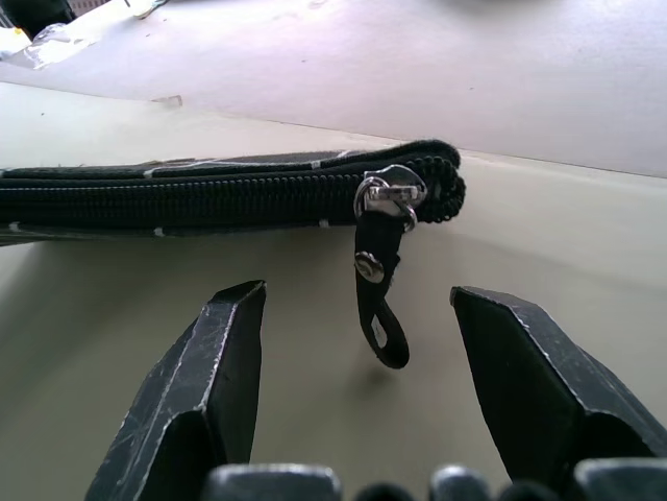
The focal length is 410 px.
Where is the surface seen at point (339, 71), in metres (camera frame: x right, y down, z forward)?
(0.007, -0.114, 0.261)

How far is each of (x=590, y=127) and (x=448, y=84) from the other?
0.251ft

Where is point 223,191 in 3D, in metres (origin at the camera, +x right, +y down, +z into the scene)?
(-0.028, -0.016, 0.111)

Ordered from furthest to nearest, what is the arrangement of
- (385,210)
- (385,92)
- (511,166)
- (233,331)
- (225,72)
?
(225,72) → (385,92) → (511,166) → (385,210) → (233,331)

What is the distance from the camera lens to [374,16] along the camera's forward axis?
301 mm

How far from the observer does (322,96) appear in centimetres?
24.5

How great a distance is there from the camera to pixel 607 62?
201 millimetres

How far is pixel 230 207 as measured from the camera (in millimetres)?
112

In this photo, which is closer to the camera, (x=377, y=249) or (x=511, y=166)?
(x=377, y=249)

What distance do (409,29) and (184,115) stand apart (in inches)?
6.32

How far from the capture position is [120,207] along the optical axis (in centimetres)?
11.7

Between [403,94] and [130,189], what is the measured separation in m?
0.16

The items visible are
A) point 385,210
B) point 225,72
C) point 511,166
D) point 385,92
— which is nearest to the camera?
point 385,210

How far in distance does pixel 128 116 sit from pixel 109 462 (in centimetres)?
29.4

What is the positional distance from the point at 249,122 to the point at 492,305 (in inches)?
7.99

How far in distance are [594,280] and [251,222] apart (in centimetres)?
10.5

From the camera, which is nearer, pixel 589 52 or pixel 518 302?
pixel 518 302

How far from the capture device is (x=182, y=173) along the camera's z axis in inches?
4.59

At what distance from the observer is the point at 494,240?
143 mm

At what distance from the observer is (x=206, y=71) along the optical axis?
1.020 feet

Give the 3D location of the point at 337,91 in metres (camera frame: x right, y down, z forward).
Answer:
(0.005, -0.095, 0.245)

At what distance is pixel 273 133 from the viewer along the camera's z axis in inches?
9.15

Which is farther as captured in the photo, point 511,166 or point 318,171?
point 511,166
